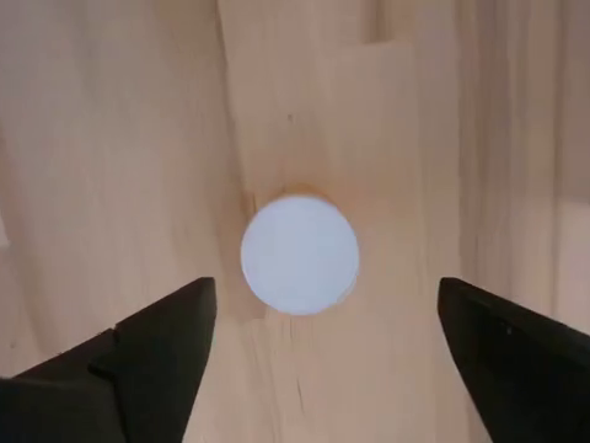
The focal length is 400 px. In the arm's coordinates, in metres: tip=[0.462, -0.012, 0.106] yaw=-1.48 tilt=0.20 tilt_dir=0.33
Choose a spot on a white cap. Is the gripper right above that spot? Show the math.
White cap: pixel (299, 250)
Going straight down, the gripper lands at: (328, 255)
Error right in the picture ≈ -0.011 m
Error up in the picture ≈ 0.002 m
Picture right, in the arm's axes = (cos(yaw), sin(yaw)) = (cos(-1.48), sin(-1.48)) = (0.091, -0.996)
Picture up, in the arm's axes = (-sin(yaw), cos(yaw)) = (0.996, 0.091)
Move = error right × picture right + error up × picture up = -0.011 × (0.091, -0.996) + 0.002 × (0.996, 0.091) = (0.001, 0.011) m
Goal = tip + move = (0.462, -0.012) + (0.001, 0.011) = (0.463, -0.001) m
Length of the move = √(0.001² + 0.011²) = 0.011 m
Lined up (within 0.02 m)? 0.011 < 0.02, so yes
